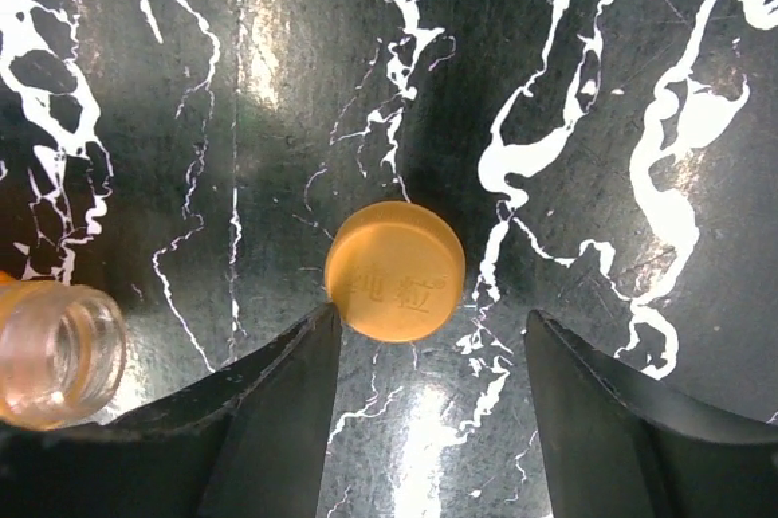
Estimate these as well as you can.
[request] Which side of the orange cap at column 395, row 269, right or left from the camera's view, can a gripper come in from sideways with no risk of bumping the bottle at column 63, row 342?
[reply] right
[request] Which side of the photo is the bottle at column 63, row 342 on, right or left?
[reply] left
